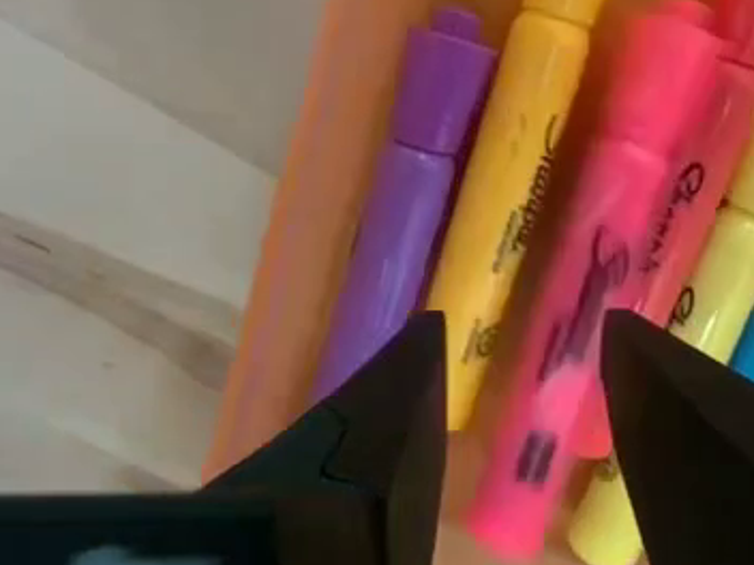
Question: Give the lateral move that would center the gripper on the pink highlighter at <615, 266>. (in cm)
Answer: Estimate: 2.0 centimetres to the right.

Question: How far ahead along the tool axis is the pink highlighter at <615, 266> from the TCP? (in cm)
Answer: Approx. 3.7 centimetres.

